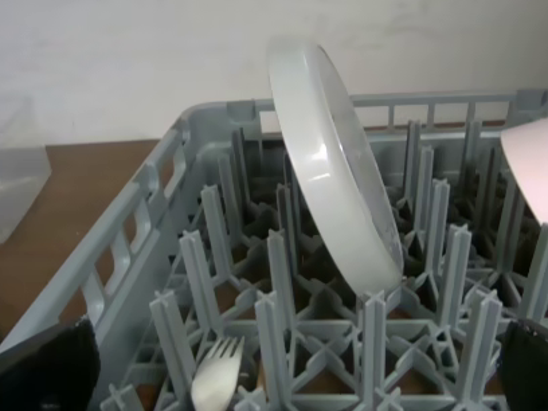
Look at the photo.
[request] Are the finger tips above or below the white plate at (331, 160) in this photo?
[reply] below
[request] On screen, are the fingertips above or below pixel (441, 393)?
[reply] above
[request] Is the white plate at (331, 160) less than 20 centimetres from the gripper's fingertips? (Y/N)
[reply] Y
